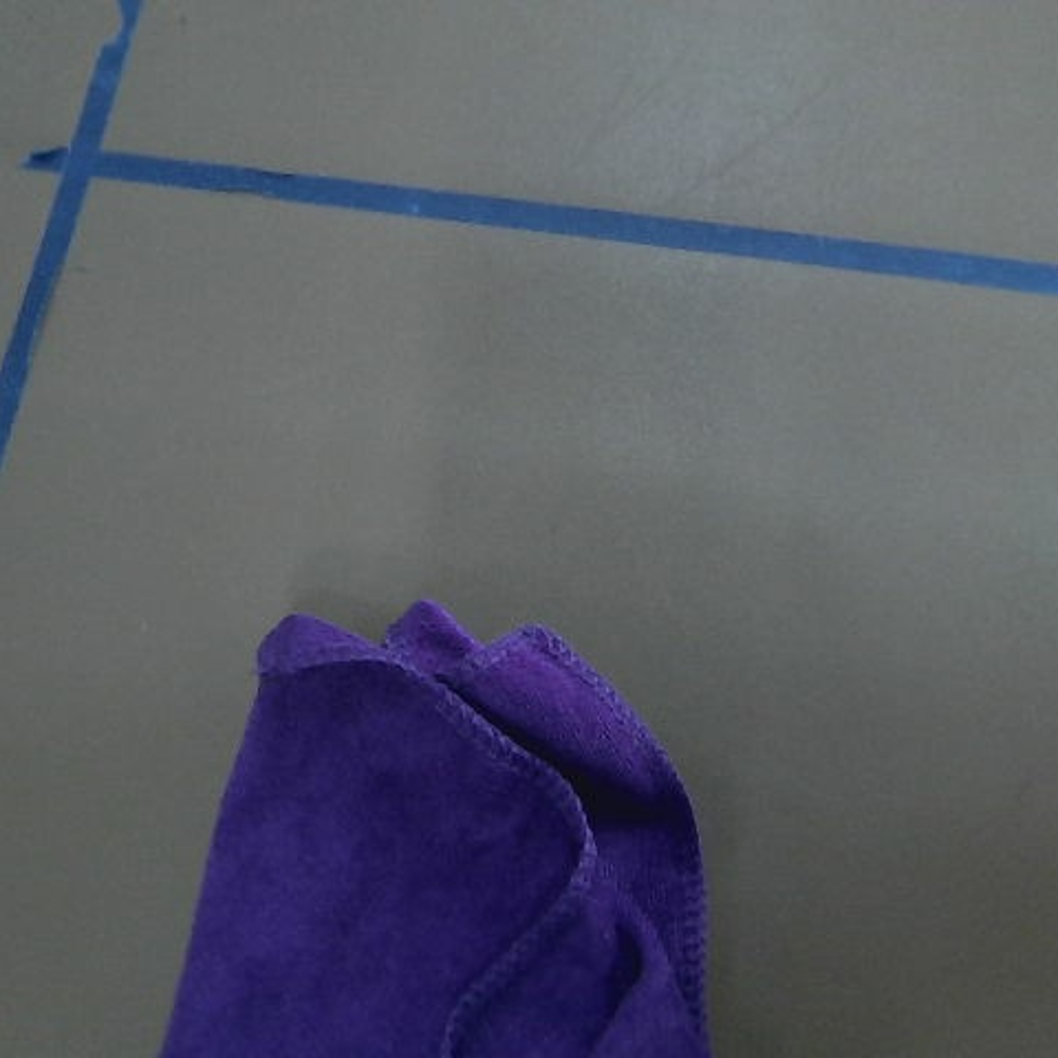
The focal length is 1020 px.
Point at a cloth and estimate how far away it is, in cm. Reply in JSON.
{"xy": [461, 880], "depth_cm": 25.9}
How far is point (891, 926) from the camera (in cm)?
26.4
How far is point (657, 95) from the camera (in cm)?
32.6
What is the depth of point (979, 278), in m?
0.305
